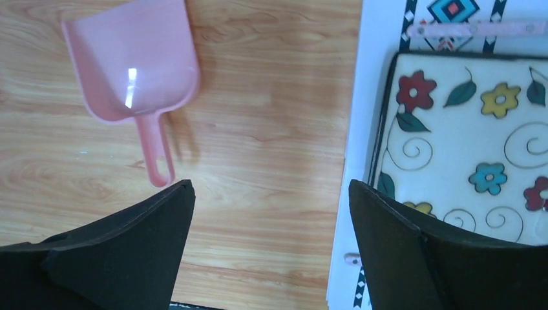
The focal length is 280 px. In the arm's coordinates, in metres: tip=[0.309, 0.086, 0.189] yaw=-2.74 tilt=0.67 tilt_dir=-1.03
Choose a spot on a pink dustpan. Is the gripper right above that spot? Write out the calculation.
Pink dustpan: at (130, 44)
Spot straight below the gripper: (284, 137)
Offset right in the image: about -0.172 m
Offset up in the image: about 0.106 m
Image right, in the arm's axes = (cos(yaw), sin(yaw)) = (cos(-2.74), sin(-2.74)) = (-0.920, -0.391)
Image up, in the arm's axes = (-sin(yaw), cos(yaw)) = (0.391, -0.920)
Move = offset right * image right + offset up * image up = -0.172 * (-0.920, -0.391) + 0.106 * (0.391, -0.920) = (0.200, -0.030) m
Target = tip + move = (0.309, 0.086) + (0.200, -0.030) = (0.509, 0.056) m
Distance to move = sqrt(0.200^2 + (-0.030)^2) = 0.202 m
Lined up (within 0.02 m)? 0.202 >= 0.02, so no
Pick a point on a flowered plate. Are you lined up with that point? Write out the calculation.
Flowered plate: at (461, 158)
Spot straight below the gripper: (284, 137)
Offset right in the image: about 0.184 m
Offset up in the image: about -0.019 m
Image right, in the arm's axes = (cos(yaw), sin(yaw)) = (cos(-2.74), sin(-2.74)) = (-0.920, -0.391)
Image up, in the arm's axes = (-sin(yaw), cos(yaw)) = (0.391, -0.920)
Move = offset right * image right + offset up * image up = 0.184 * (-0.920, -0.391) + (-0.019) * (0.391, -0.920) = (-0.177, -0.054) m
Target = tip + move = (0.309, 0.086) + (-0.177, -0.054) = (0.132, 0.032) m
Distance to move = sqrt((-0.177)^2 + (-0.054)^2) = 0.185 m
Lined up (within 0.02 m)? 0.185 >= 0.02, so no
